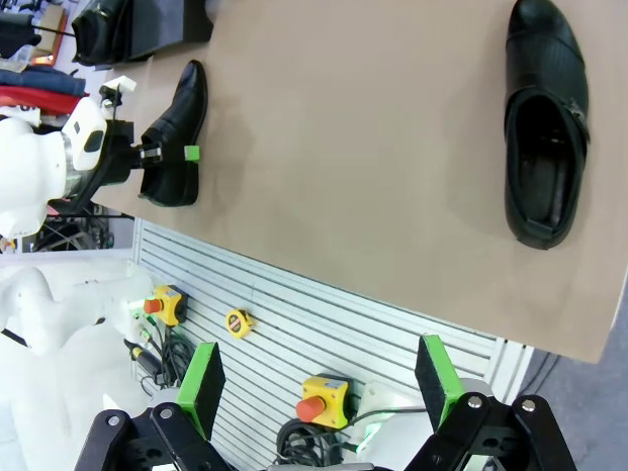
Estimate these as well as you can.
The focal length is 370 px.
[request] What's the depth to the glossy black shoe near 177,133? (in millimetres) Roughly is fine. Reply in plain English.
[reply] The distance between the lens and the glossy black shoe near 177,133 is 570 mm.
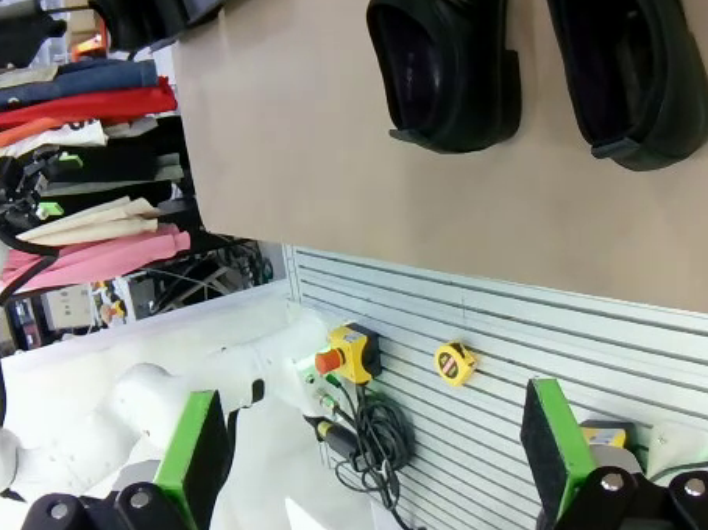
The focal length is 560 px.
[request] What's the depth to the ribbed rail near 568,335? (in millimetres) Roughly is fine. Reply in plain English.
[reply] The distance between the lens and the ribbed rail near 568,335 is 615 mm.
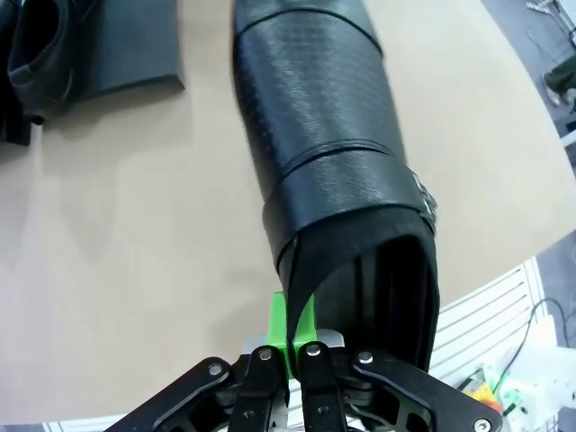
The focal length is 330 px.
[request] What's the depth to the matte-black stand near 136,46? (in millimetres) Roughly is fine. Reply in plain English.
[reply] The distance between the lens and the matte-black stand near 136,46 is 320 mm.
